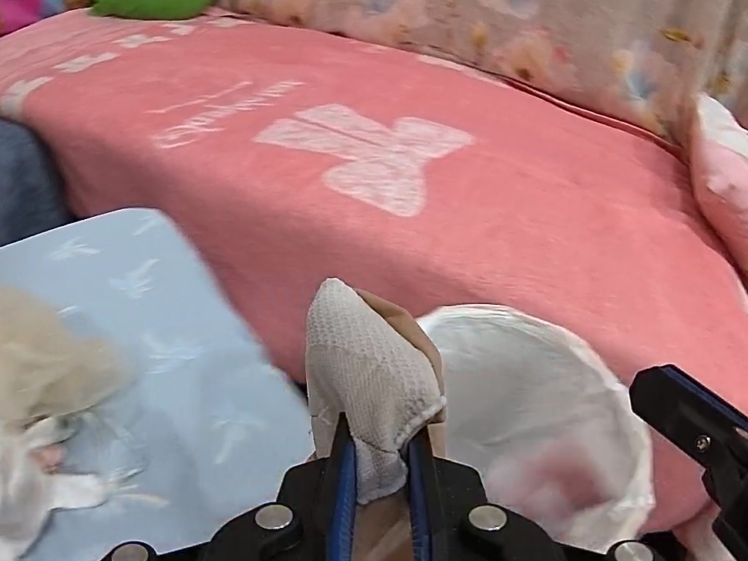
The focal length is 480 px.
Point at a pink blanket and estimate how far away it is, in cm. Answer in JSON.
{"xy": [304, 157], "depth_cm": 49.1}
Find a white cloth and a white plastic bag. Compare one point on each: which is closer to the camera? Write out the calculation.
White cloth: pixel (364, 373), depth: about 12.1 cm
White plastic bag: pixel (539, 415), depth: about 45.8 cm
Depths: 12.1 < 45.8
Closer: white cloth
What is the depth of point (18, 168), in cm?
54.4
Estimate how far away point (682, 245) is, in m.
0.561
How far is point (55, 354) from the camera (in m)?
0.206
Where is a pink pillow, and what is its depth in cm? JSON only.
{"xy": [745, 196], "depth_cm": 52.0}
